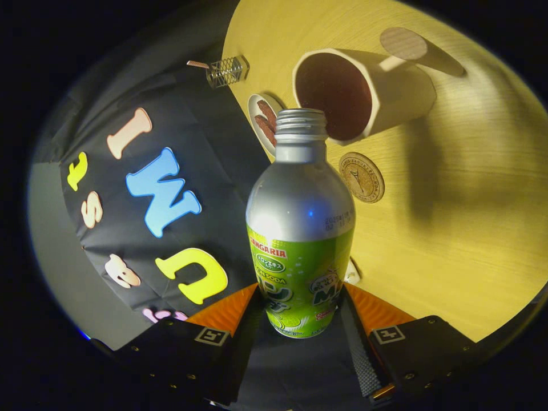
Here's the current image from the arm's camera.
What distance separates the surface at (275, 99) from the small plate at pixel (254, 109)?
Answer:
approx. 0.123 m
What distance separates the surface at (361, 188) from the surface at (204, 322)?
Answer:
approx. 0.305 m
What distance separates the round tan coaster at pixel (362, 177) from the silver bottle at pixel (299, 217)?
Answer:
approx. 0.239 m
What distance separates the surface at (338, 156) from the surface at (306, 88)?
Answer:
approx. 0.200 m
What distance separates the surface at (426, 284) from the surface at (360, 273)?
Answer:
approx. 0.275 m
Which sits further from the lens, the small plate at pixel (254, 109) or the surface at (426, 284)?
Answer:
the small plate at pixel (254, 109)
